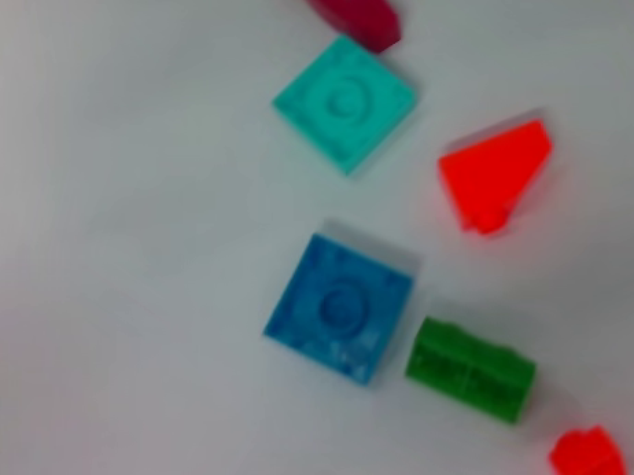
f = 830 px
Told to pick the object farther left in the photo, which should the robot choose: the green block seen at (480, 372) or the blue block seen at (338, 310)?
the blue block
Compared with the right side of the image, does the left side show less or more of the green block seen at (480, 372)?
less
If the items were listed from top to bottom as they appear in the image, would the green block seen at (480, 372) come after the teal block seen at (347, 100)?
yes
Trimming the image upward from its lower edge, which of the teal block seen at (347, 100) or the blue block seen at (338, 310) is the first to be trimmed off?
the blue block
